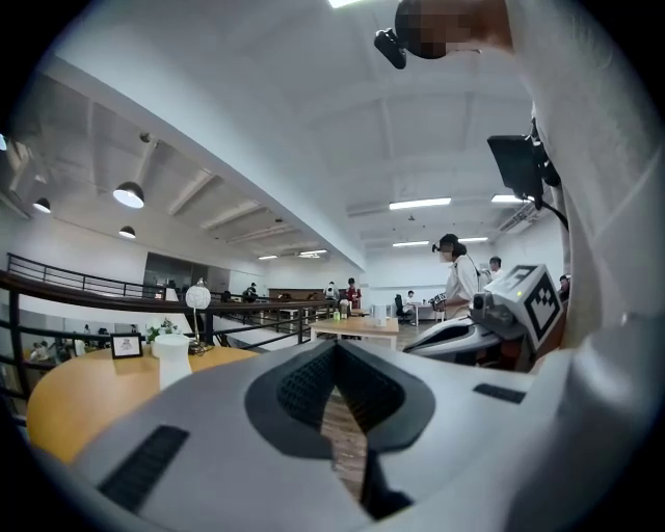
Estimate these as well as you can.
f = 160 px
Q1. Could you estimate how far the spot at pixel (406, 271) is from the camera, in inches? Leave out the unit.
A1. 223.4

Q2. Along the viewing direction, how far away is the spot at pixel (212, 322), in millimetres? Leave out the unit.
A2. 960

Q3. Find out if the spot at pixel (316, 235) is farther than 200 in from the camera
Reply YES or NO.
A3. NO.

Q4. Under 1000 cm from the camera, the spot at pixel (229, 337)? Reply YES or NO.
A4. YES.

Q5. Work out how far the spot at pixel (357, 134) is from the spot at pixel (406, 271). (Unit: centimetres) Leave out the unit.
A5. 490.9

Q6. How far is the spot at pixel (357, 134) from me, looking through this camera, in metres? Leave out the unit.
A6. 2.126

